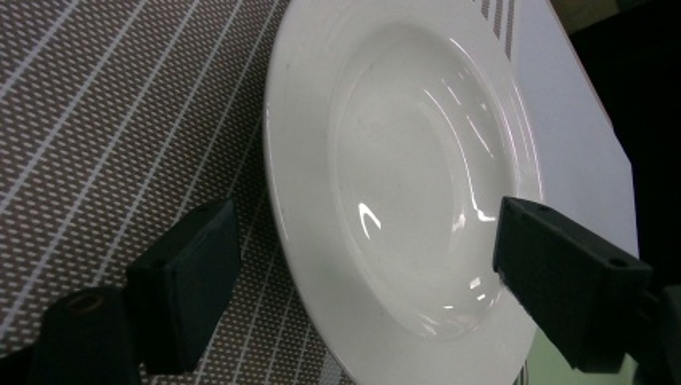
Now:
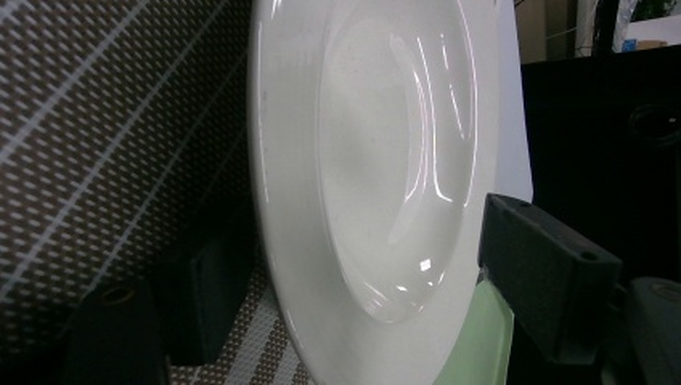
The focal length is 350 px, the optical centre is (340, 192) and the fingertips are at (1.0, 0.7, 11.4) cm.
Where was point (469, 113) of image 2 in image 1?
[498, 133]
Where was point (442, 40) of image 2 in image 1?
[445, 84]
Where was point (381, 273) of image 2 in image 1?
[427, 296]
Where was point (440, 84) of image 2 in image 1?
[459, 118]
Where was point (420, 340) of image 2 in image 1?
[477, 354]
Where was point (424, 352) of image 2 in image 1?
[484, 364]
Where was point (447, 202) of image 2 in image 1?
[490, 222]
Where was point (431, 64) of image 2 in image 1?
[444, 106]
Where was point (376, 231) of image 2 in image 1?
[422, 262]
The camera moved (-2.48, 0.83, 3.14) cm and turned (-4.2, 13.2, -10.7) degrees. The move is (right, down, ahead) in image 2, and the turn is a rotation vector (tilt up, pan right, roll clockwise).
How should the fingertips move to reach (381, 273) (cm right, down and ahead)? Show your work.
In image 1: (427, 296)
Lens distortion: small
Without the rotation = (427, 296) rotated by (4.2, -13.2, 10.7) degrees = (327, 273)
Parallax in x = 327 - 381 = -54 px
Pixels from centre = 327 - 340 = -13 px
Depth = (focal length * move right - pixels from centre * move ahead) / parallax = (350 * (-2.48) - (-13) * 3.14) / (-54) = (-868 - (-40.82)) / (-54) = -827.18 / (-54) = 15.3 cm
Right of the camera = (x - centre x) * depth / focal length = (381 - 340) * 15.3 / 350 = 1.8 cm
Down from the camera = (y - centre y) * depth / focal length = (273 - 192) * 15.3 / 350 = 3.5 cm
From the fingertips = (right, down, depth) - fingertips = (1.8, 3.5, 15.3) - (1.0, 0.7, 11.4) = (0.8, 2.8, 3.9) cm
Is that point where the fingertips would close? no
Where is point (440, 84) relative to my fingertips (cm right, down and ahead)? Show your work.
In image 1: (459, 118)
Lens distortion: small
Without the rotation = (459, 118) rotated by (4.2, -13.2, 10.7) degrees = (389, 111)
Parallax in x = 389 - 440 = -51 px
Pixels from centre = 389 - 340 = 49 px
Depth = (focal length * move right - pixels from centre * move ahead) / parallax = (350 * (-2.48) - 49 * 3.14) / (-51) = (-868 - 153.86) / (-51) = -1021.86 / (-51) = 20.0 cm
Right of the camera ≈ 5.8 cm
Down from the camera ≈ -6.3 cm
From the fingertips = (right, down, depth) - fingertips = (5.8, -6.3, 20.0) - (1.0, 0.7, 11.4) = (4.8, -7.0, 8.6) cm
Is that point where the fingertips would close? no
